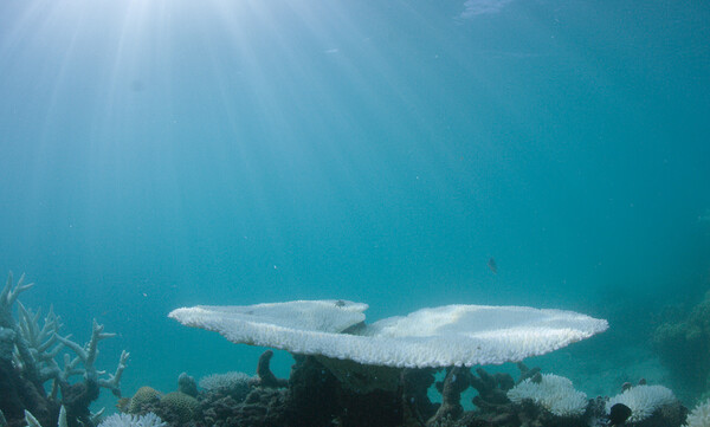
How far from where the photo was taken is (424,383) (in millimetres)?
3877

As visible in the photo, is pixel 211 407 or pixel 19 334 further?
pixel 19 334

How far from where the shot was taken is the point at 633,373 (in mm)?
15938

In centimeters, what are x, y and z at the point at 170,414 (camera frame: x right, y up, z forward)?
(-194, -212, 411)

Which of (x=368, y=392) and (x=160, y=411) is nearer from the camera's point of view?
(x=368, y=392)

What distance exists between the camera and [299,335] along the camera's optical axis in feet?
8.87

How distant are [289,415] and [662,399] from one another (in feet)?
12.0

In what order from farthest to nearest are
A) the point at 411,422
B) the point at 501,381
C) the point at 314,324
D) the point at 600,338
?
the point at 600,338
the point at 501,381
the point at 314,324
the point at 411,422

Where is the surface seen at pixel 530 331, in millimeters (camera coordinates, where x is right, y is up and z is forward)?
(1342, -904, 2977)

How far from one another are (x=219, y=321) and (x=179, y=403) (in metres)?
2.21

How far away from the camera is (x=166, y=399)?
14.3ft

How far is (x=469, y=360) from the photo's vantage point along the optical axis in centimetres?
240

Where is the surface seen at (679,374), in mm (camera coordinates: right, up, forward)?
(11299, -5598, 13555)

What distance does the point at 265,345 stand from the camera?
103 inches

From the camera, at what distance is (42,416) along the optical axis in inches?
185

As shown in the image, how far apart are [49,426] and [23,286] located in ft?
10.3

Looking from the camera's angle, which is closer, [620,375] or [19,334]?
[19,334]

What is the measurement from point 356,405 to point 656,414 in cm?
304

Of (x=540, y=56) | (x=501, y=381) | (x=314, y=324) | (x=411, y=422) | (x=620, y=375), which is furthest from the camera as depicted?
(x=540, y=56)

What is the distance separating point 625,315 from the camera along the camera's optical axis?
22.2 metres

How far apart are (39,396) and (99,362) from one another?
50.2 metres

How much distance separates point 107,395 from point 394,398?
32514 mm

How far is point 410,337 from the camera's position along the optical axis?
10.2ft
